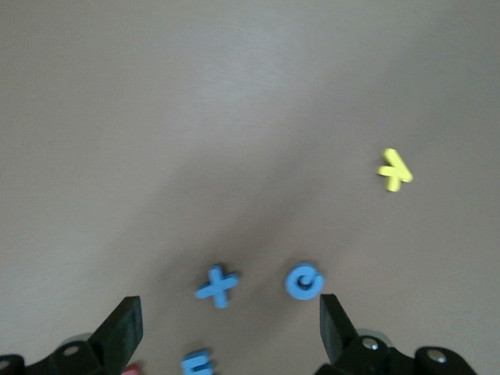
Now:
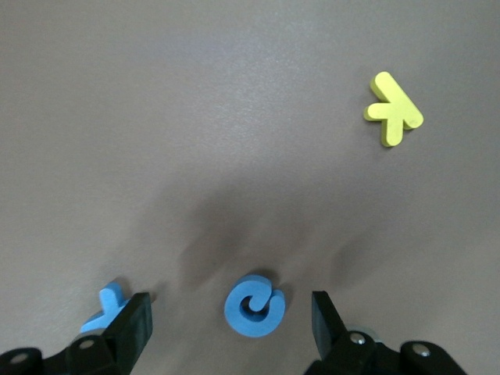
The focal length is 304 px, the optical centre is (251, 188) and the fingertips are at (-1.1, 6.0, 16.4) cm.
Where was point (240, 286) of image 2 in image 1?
[296, 269]
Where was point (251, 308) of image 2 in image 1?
[302, 283]
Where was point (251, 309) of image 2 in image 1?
[302, 283]
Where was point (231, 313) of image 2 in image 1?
[289, 285]
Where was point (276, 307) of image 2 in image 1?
[318, 281]
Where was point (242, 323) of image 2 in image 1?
[296, 291]
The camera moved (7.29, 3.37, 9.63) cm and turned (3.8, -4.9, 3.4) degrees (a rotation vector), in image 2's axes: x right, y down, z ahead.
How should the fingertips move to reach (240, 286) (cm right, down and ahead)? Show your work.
In image 1: (296, 269)
Lens distortion: small
With the camera's turn undone = (296, 269) rotated by (-3.8, 4.9, -3.4) degrees = (330, 289)
Parallax in x = 330 - 240 = 90 px
Pixels from centre = 330 - 251 = 79 px
Depth = (focal length * move right - pixels from centre * move ahead) / parallax = (304 * 7.29 - 79 * 9.63) / 90 = (2216.16 - 760.77) / 90 = 1455.39 / 90 = 16.2 cm
Right of the camera = (x - centre x) * depth / focal length = (240 - 251) * 16.2 / 304 = -0.6 cm
Down from the camera = (y - centre y) * depth / focal length = (286 - 188) * 16.2 / 304 = 5.2 cm
From the fingertips = (right, down, depth) - fingertips = (-0.6, 5.2, 16.2) - (-1.1, 6.0, 16.4) = (0.5, -0.8, -0.2) cm
Would closing now pinch that exact spot? yes
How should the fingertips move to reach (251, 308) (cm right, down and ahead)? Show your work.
In image 1: (302, 283)
Lens distortion: small
With the camera's turn undone = (302, 283) rotated by (-3.8, 4.9, -3.4) degrees = (337, 304)
Parallax in x = 337 - 251 = 86 px
Pixels from centre = 337 - 251 = 86 px
Depth = (focal length * move right - pixels from centre * move ahead) / parallax = (304 * 7.29 - 86 * 9.63) / 86 = (2216.16 - 828.18) / 86 = 1387.98 / 86 = 16.1 cm
Right of the camera = (x - centre x) * depth / focal length = (251 - 251) * 16.1 / 304 = 0.0 cm
Down from the camera = (y - centre y) * depth / focal length = (308 - 188) * 16.1 / 304 = 6.4 cm
From the fingertips = (right, down, depth) - fingertips = (0.0, 6.4, 16.1) - (-1.1, 6.0, 16.4) = (1.1, 0.4, -0.3) cm
Would closing now pinch that exact spot? yes
